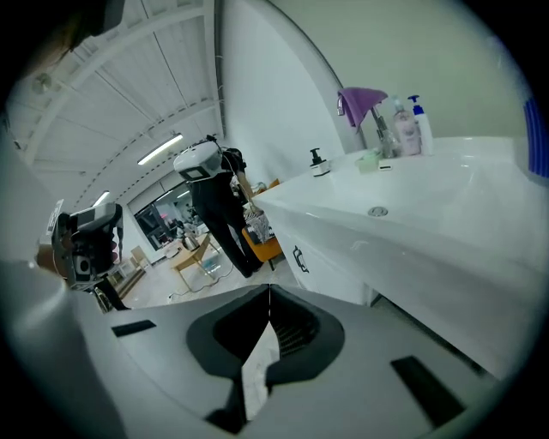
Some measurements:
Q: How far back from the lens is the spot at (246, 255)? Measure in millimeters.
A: Around 1358 mm.
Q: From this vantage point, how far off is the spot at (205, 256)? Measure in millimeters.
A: Maybe 2518 mm.
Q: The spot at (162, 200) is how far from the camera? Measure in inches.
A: The depth is 151.0 in.
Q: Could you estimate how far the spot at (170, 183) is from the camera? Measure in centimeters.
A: That's 380.2 cm.
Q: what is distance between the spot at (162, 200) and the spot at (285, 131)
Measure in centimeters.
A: Best guess: 496.6 cm.
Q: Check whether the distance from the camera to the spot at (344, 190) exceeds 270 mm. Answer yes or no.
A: Yes.
